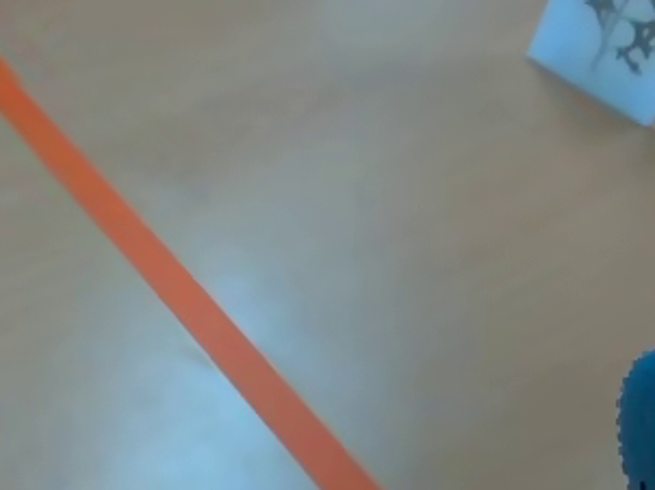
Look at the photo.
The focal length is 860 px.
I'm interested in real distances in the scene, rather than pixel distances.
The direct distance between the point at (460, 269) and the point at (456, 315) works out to 2.9 cm.
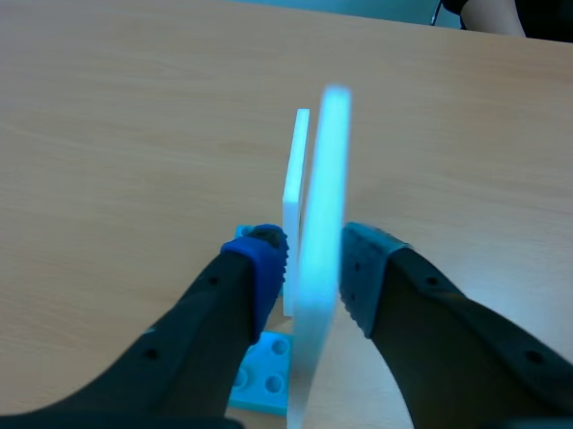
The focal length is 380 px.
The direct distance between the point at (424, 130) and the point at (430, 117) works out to 2.2 cm.
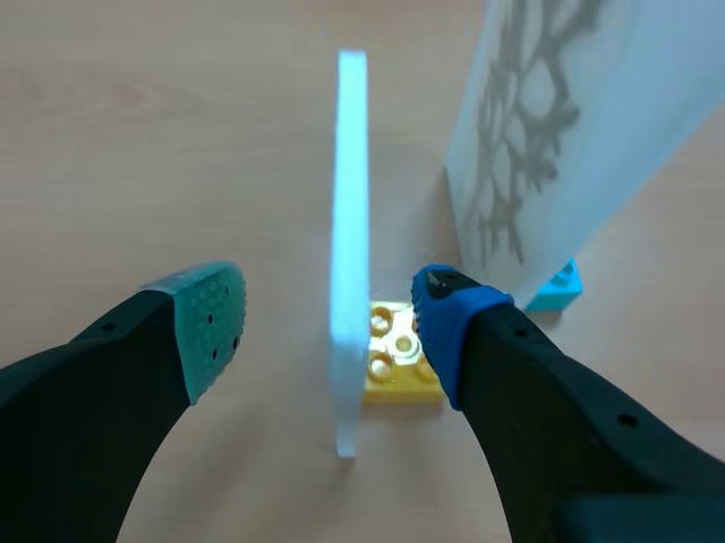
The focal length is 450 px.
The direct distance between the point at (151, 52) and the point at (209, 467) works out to 23.5 cm.
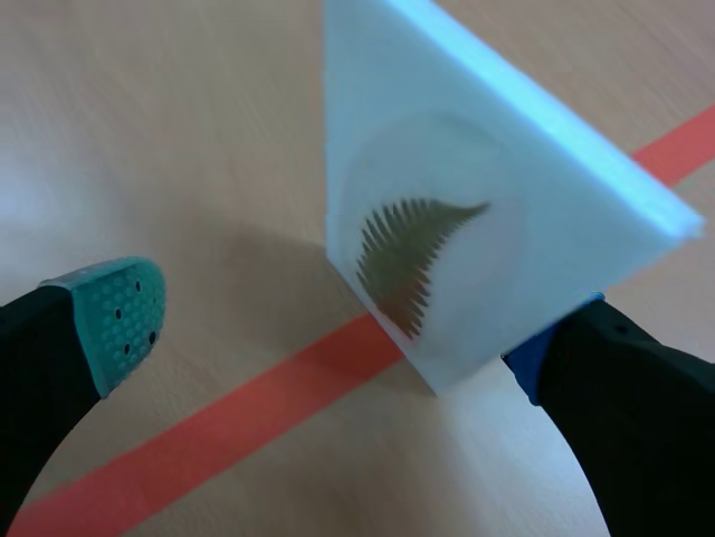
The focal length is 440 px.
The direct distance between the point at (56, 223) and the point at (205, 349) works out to 7.9 cm.
